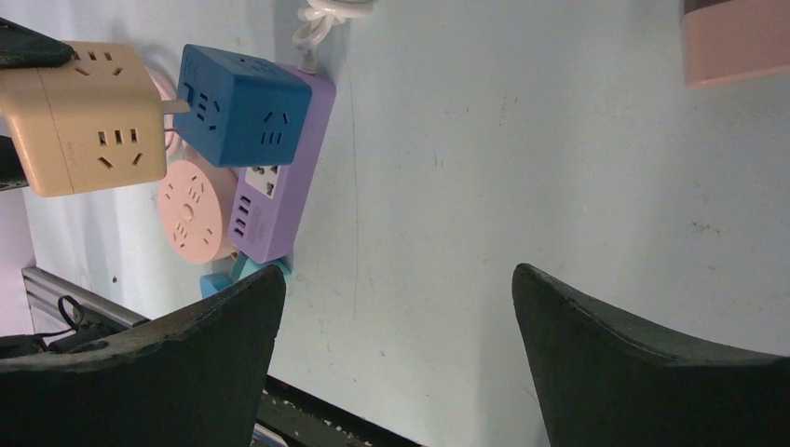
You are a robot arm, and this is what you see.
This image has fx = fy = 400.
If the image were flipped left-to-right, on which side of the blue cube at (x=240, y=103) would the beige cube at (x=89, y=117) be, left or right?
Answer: right
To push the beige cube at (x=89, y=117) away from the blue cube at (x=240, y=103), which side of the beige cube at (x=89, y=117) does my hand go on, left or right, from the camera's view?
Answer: right
